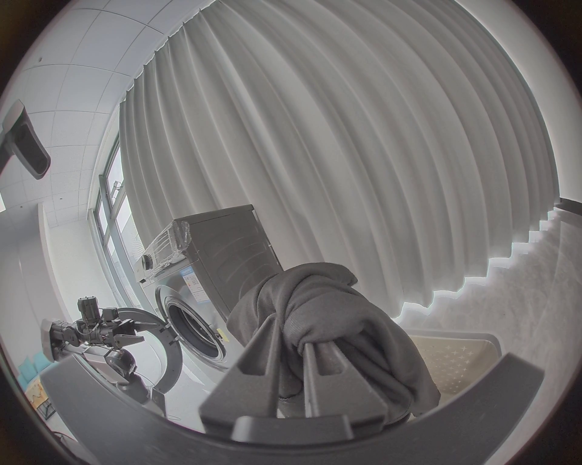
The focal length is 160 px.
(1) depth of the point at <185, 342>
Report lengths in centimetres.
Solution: 58.3
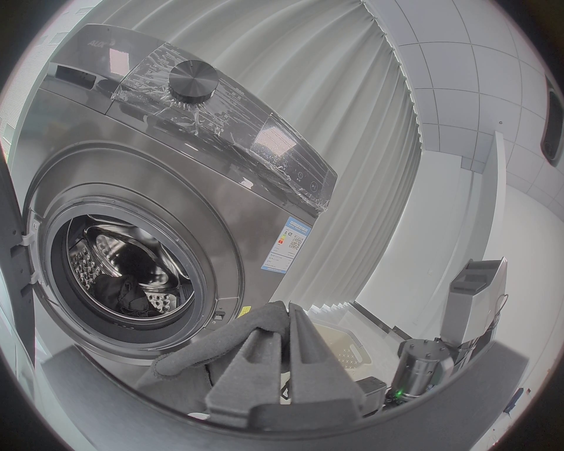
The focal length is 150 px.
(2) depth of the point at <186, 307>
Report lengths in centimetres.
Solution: 29.0
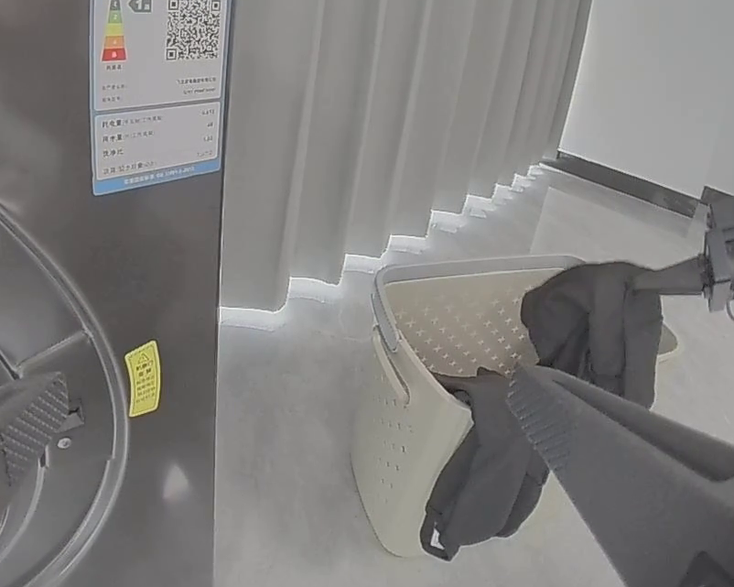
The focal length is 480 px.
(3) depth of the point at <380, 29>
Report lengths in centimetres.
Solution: 83.2
